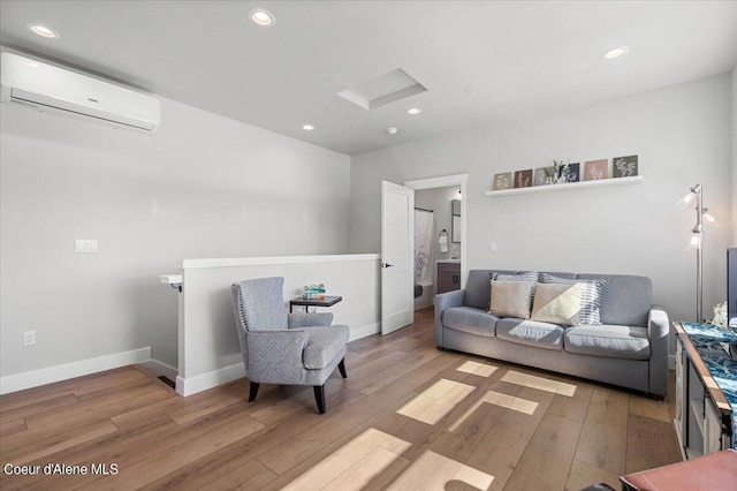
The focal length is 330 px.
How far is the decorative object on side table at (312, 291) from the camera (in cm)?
340.0
